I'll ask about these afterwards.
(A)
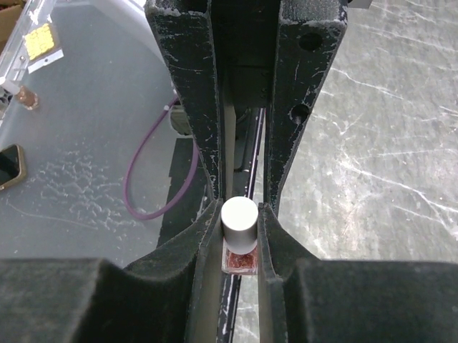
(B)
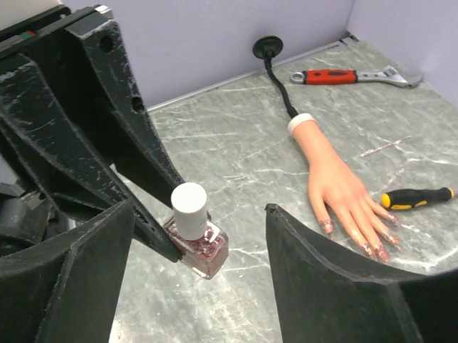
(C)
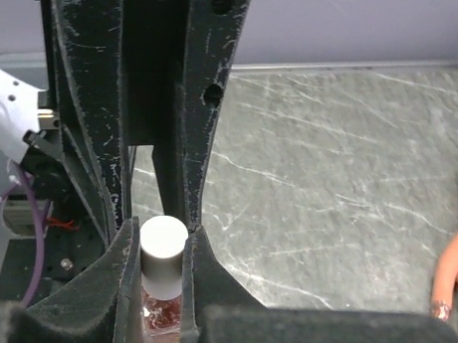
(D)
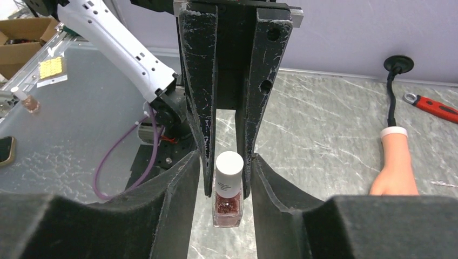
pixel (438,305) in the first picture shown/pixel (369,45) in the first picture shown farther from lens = pixel (369,45) in the first picture shown
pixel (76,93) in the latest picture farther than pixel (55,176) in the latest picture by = 5.3 inches
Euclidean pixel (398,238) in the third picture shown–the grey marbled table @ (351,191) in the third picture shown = 2.9 inches
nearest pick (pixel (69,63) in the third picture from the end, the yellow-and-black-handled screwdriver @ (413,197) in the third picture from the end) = pixel (69,63) in the third picture from the end
